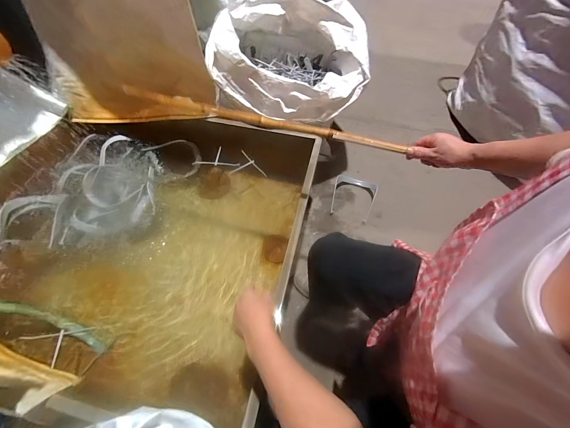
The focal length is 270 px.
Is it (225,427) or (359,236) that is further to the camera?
(359,236)

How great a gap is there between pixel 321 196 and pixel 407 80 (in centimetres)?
91.2

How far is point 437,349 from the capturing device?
23.2 cm

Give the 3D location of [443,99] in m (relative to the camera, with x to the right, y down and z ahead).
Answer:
(0.823, -0.593, 1.388)

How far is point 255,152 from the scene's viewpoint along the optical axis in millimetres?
1003

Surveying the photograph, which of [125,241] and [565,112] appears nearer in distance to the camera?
[125,241]

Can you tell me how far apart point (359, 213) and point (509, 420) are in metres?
0.90

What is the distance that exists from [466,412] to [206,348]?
2.200 ft

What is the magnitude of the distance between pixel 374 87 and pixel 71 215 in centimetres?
142.8

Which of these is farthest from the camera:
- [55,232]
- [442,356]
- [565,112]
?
[565,112]

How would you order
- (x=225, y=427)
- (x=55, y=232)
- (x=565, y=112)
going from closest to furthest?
(x=225, y=427), (x=55, y=232), (x=565, y=112)

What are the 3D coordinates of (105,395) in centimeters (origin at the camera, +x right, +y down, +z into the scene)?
(-43.9, 44.2, 65.3)

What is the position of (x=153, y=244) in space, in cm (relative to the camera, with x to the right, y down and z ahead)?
(-37.3, 8.6, 76.0)

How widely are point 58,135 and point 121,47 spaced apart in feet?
1.19

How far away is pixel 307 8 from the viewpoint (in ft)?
3.11

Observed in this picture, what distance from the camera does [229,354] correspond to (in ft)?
2.37

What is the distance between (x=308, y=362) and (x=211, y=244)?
0.46 m

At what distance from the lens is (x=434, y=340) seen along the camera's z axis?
23.6 cm

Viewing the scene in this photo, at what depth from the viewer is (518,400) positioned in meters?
0.16

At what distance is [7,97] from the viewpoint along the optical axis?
2.642 ft

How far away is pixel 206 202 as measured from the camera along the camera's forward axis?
93.8 cm

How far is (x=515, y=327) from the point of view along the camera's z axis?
179 millimetres

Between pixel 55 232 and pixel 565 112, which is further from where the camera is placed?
pixel 565 112
